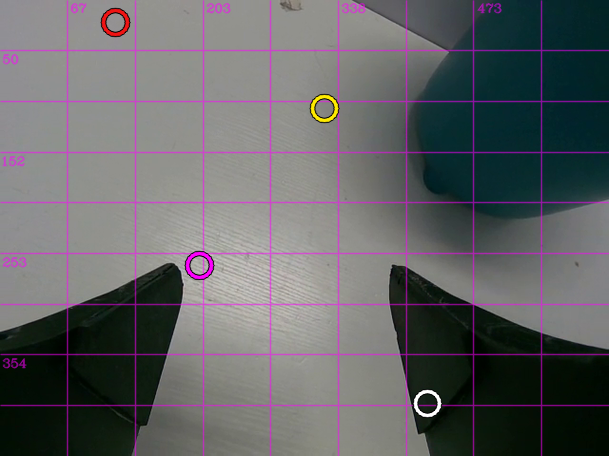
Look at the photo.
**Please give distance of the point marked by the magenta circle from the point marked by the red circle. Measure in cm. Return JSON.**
{"estimate_cm": 25.8}

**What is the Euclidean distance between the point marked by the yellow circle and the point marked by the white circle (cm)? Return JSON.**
{"estimate_cm": 35.3}

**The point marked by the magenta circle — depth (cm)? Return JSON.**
{"estimate_cm": 33.0}

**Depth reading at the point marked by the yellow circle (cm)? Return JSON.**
{"estimate_cm": 40.7}

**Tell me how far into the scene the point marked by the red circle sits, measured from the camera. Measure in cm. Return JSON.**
{"estimate_cm": 36.7}

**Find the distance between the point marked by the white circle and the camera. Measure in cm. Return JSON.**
{"estimate_cm": 10.5}

